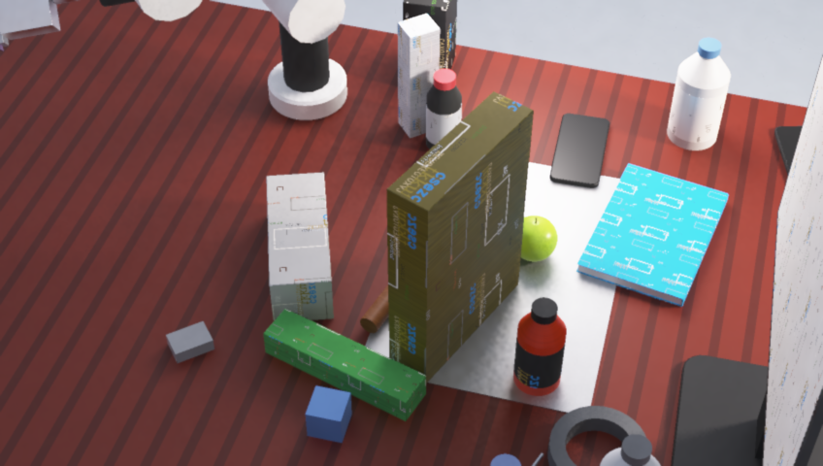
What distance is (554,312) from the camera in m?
1.485

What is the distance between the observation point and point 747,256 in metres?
1.720

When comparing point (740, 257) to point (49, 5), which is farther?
point (740, 257)

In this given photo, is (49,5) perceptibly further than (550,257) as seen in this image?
No

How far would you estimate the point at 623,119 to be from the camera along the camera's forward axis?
190.6 cm

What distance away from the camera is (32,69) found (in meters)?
1.983

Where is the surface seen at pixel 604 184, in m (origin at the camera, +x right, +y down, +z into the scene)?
(0.263, -0.066, 1.811)

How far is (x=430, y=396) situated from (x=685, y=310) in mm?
347

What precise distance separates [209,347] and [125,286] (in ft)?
0.516

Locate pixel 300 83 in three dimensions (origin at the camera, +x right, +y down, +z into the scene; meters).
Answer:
(-0.158, -0.213, 1.881)

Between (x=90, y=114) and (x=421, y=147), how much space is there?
482mm

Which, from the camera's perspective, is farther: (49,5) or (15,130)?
(15,130)

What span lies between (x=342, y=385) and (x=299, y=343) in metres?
0.072

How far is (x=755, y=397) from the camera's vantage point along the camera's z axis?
1.551m

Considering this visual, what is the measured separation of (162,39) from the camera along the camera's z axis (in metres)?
2.034

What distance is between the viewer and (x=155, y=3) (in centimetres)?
150.5

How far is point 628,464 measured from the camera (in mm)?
1330
